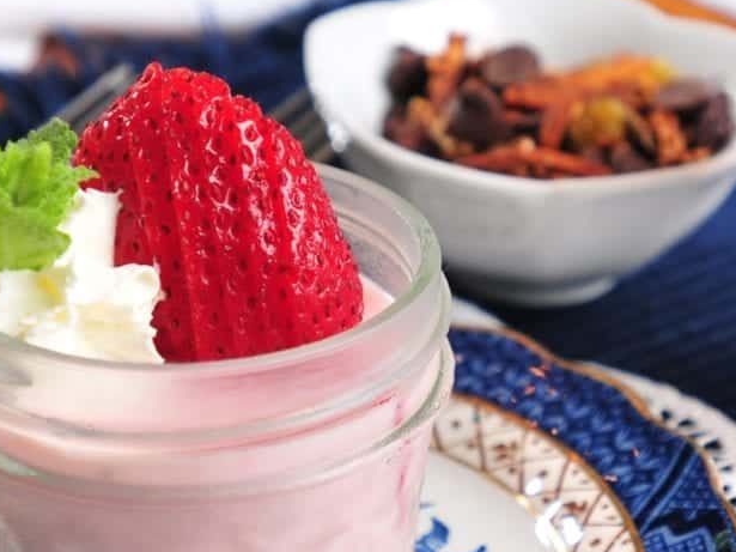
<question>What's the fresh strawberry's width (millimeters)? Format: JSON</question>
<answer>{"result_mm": 29}</answer>
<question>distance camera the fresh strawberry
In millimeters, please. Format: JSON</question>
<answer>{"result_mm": 387}</answer>
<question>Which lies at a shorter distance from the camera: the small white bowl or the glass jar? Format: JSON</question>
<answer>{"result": "glass jar"}</answer>
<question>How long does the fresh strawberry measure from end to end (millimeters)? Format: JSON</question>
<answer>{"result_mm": 42}</answer>
